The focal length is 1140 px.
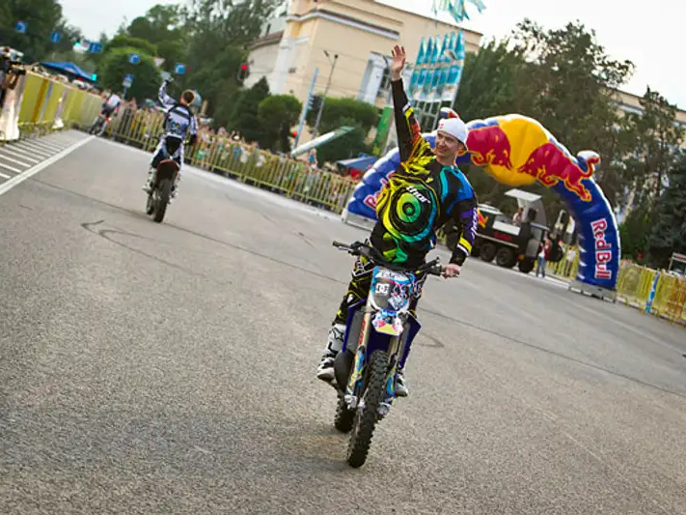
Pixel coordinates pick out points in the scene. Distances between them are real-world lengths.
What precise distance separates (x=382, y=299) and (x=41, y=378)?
1898 millimetres

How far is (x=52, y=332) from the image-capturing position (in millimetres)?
7370

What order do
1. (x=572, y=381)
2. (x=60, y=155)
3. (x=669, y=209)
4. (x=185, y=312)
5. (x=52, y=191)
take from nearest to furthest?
(x=185, y=312), (x=572, y=381), (x=52, y=191), (x=60, y=155), (x=669, y=209)

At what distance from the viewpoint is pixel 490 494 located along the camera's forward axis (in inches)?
243

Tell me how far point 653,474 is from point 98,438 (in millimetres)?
4231

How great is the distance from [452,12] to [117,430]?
2379 centimetres

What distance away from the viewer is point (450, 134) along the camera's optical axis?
656 centimetres

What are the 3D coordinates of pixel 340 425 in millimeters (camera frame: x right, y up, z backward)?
(-17, -998, -6789)

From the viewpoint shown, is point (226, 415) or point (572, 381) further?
point (572, 381)

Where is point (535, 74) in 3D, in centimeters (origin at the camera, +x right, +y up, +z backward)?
(1170, 1111, -6968)

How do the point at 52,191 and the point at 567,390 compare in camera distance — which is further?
the point at 52,191

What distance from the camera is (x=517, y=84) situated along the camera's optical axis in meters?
71.1

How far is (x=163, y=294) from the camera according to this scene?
33.7 feet

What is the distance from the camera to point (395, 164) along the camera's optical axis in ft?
100

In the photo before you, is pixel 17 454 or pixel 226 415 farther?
pixel 226 415

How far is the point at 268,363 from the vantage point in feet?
27.3

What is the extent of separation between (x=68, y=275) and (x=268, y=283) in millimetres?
3771

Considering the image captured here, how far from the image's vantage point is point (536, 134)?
30431 millimetres

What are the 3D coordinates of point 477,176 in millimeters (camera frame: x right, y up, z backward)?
(8349, 5046, -71165)

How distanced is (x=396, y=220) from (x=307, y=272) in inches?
364

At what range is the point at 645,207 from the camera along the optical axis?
71589 mm

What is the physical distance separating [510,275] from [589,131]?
3348 cm

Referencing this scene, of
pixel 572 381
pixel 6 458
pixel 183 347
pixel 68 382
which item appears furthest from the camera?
pixel 572 381
